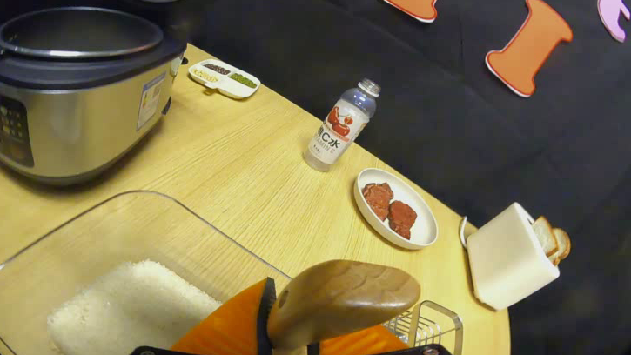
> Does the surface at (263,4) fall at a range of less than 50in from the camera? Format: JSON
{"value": true}
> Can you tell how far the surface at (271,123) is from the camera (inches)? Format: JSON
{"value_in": 22.5}
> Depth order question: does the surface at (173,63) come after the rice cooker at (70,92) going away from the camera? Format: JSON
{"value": true}
